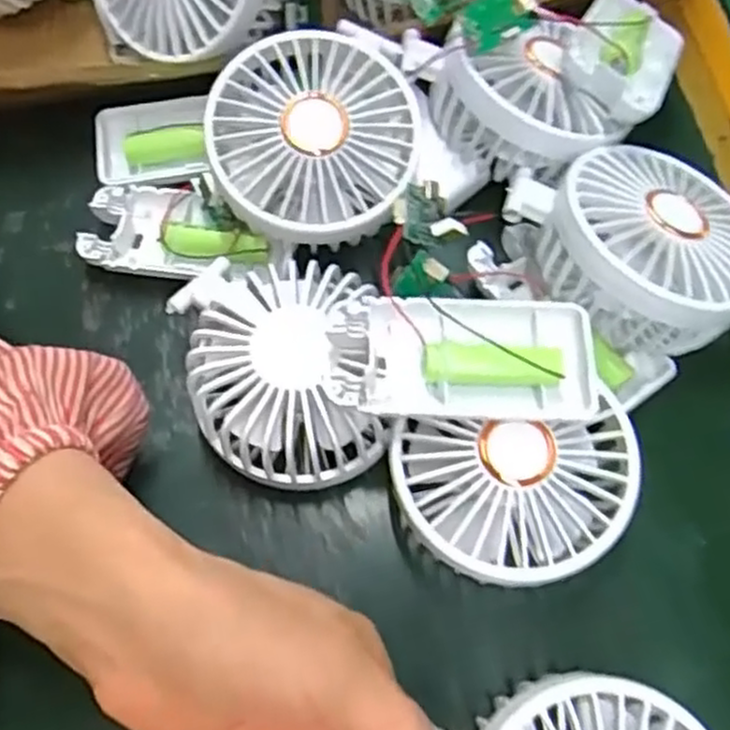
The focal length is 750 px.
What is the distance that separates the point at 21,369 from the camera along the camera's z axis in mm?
244

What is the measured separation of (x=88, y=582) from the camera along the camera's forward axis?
21.4 cm

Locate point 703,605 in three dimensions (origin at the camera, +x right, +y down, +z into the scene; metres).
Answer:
(0.130, 0.092, 0.286)

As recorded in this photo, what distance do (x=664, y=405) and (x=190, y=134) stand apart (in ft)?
0.810

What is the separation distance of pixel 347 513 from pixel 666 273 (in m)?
0.153

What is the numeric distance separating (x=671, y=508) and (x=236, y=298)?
0.626 feet

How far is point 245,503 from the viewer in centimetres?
30.5

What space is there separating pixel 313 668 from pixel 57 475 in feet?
0.323

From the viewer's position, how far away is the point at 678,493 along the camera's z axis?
0.974 ft

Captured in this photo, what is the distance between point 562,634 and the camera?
0.283 meters

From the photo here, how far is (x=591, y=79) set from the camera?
0.997 feet

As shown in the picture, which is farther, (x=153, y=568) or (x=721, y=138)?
(x=721, y=138)

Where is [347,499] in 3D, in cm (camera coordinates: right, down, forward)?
(-0.7, 5.4, 30.0)

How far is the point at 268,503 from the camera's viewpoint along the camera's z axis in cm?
30.4

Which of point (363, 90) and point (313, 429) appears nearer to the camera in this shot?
point (313, 429)

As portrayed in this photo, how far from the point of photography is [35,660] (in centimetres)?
28.6

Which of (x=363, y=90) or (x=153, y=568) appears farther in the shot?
(x=363, y=90)

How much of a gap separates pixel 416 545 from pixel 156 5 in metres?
0.260

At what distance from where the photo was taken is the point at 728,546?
0.292 metres

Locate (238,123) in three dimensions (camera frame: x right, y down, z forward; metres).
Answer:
(-0.051, -0.097, 0.299)

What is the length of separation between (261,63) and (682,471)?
0.241 meters

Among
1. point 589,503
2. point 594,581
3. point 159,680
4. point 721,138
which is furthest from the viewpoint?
point 721,138

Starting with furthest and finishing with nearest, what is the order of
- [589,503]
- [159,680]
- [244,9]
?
[244,9]
[589,503]
[159,680]
